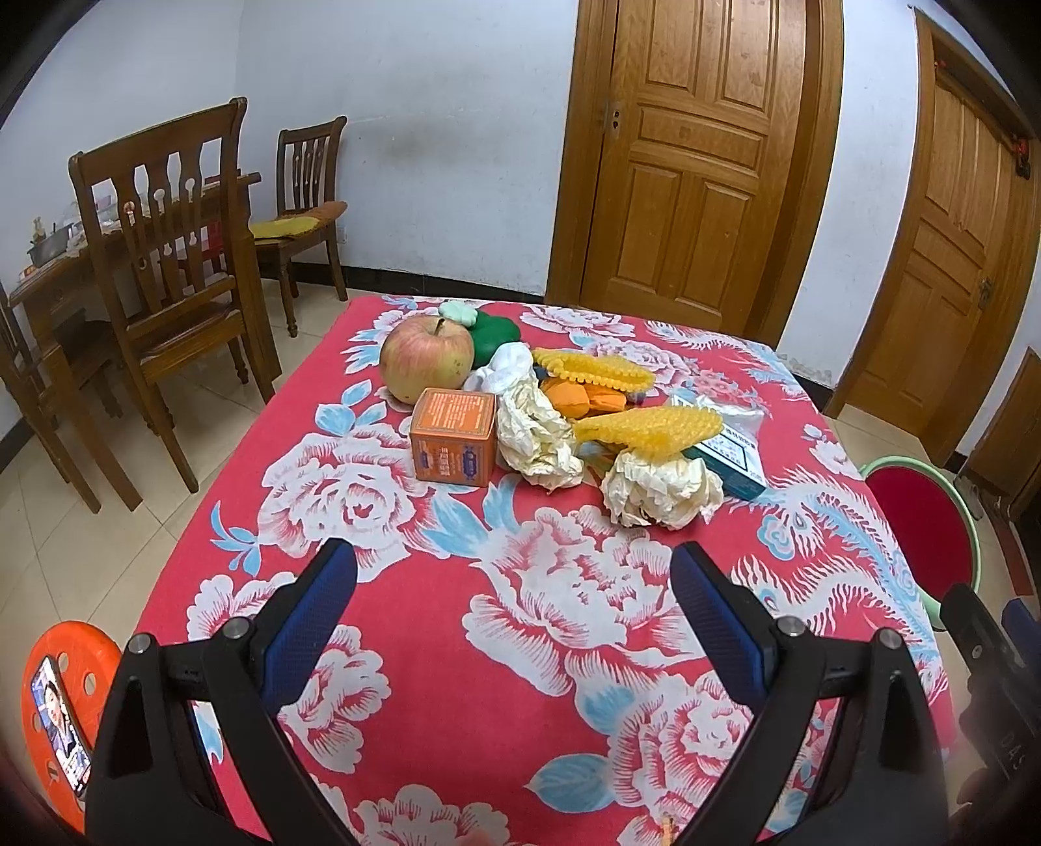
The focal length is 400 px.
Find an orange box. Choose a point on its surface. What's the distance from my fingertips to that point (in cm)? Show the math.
Where the fingertips would meet: pixel (515, 535), depth ≈ 13.1 cm
Orange box: pixel (454, 436), depth ≈ 23.0 cm
Ahead = object depth - fingertip depth = 23.0 - 13.1 = 9.9 cm
Right of the fingertips ≈ -3.5 cm
Down from the fingertips ≈ -3.1 cm
Distance = √(ahead² + right² + down²) = √(9.9² + (-3.5)² + (-3.1)²) = 10.9 cm
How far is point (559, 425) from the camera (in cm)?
23.9
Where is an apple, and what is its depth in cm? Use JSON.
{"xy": [427, 356], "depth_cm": 27.6}
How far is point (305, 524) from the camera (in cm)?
22.2
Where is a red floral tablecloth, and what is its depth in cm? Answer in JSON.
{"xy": [456, 606], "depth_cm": 19.4}
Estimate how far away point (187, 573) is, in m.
0.177
